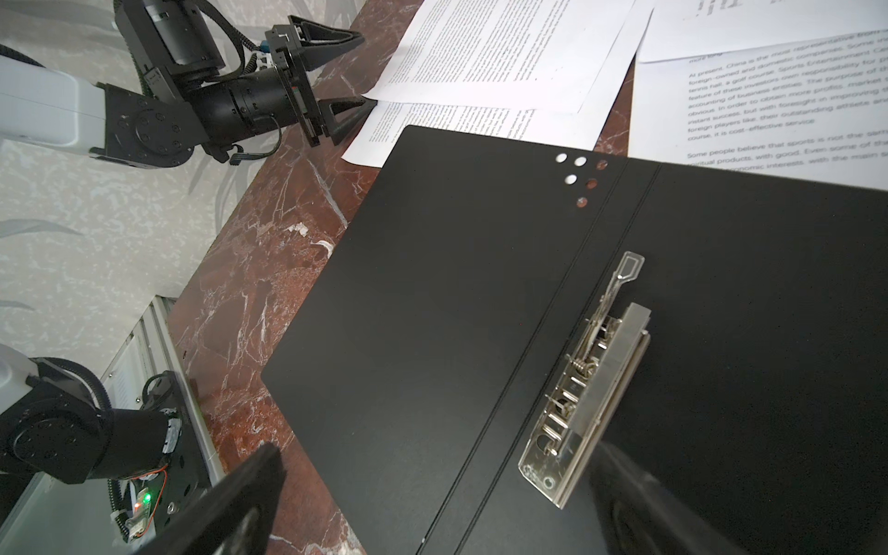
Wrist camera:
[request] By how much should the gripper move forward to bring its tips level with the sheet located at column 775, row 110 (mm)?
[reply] Close to 140 millimetres.
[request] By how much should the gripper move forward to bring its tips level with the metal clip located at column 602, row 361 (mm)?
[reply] Close to 61 millimetres.
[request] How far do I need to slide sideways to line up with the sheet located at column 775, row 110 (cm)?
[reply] Maybe 20.2 centimetres to the right.
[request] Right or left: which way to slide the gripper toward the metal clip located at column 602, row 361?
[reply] It's right for the metal clip located at column 602, row 361.
